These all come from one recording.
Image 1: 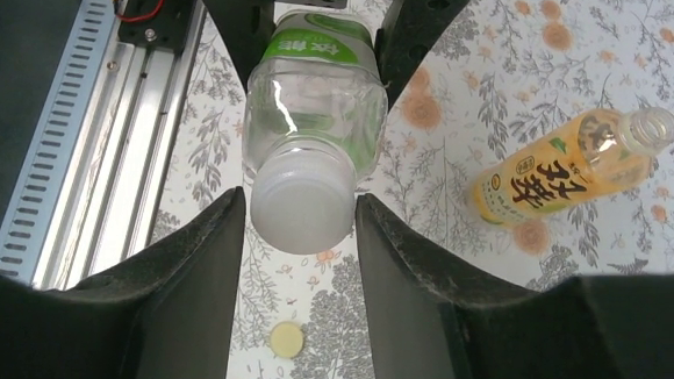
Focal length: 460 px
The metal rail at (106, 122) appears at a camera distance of 457 millimetres.
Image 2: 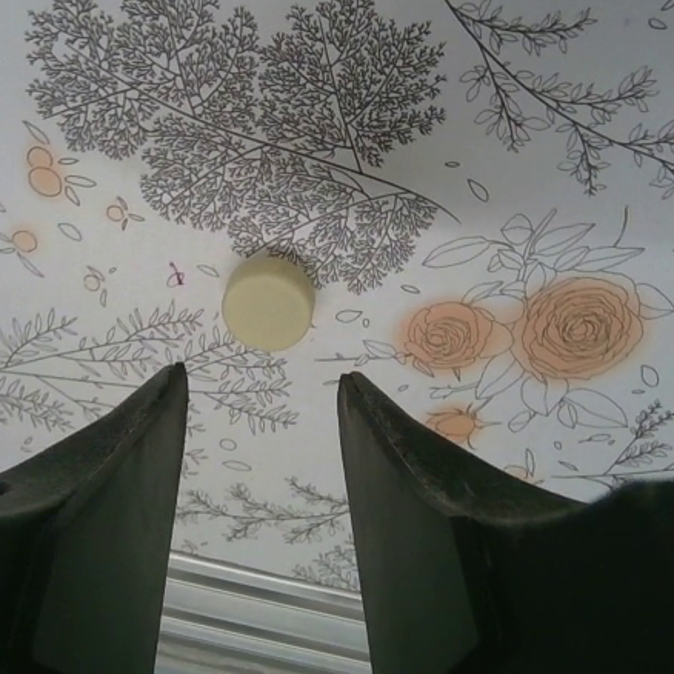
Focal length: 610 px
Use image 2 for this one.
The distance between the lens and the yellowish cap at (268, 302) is 193 millimetres.
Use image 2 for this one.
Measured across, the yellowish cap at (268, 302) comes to 28 millimetres.
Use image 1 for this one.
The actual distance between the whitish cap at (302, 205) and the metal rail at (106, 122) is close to 374 millimetres.
